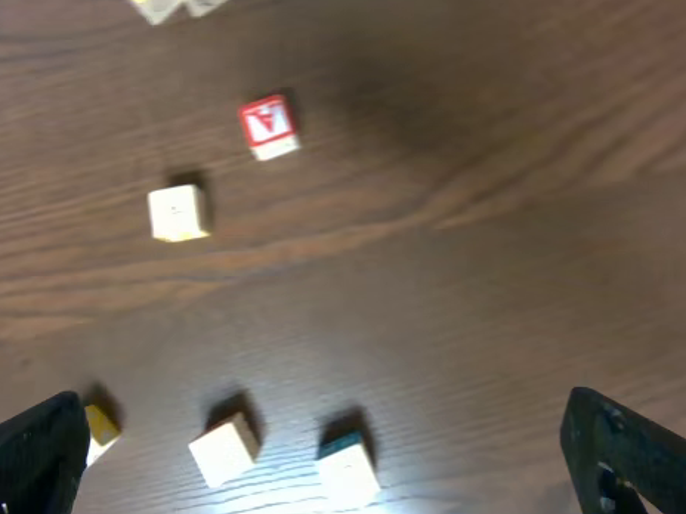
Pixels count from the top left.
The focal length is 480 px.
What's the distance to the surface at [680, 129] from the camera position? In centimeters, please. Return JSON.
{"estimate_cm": 33.8}

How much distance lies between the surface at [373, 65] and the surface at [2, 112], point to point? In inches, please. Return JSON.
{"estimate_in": 11.0}

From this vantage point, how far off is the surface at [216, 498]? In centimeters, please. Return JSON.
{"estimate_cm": 31.8}

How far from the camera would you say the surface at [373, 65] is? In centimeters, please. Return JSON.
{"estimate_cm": 34.4}

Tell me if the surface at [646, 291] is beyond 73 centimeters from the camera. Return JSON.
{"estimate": false}

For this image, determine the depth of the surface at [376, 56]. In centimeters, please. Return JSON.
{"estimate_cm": 34.4}

